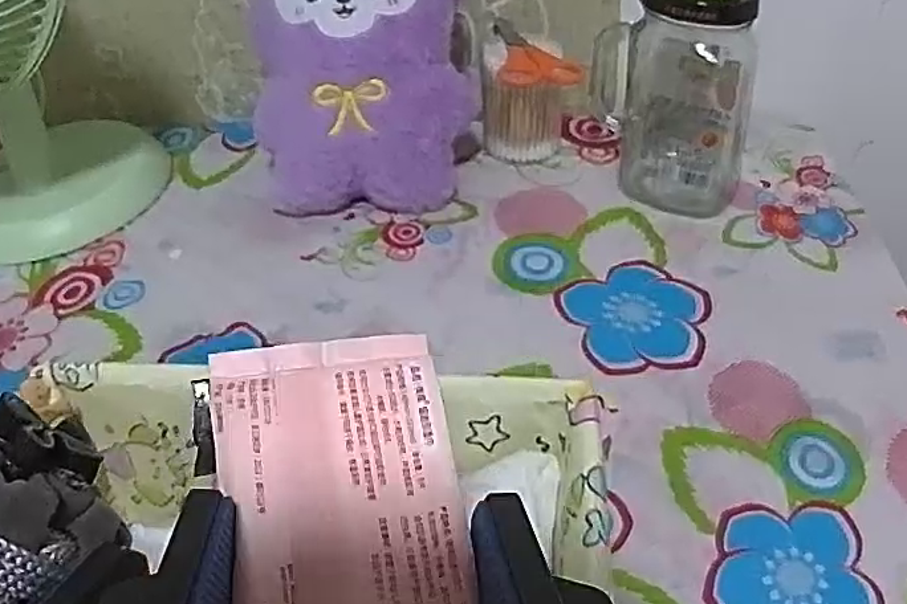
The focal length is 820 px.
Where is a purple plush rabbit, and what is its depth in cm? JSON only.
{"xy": [362, 106], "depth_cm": 47.2}
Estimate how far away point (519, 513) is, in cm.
11.0
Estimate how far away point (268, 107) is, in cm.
49.5
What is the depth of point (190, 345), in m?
0.431
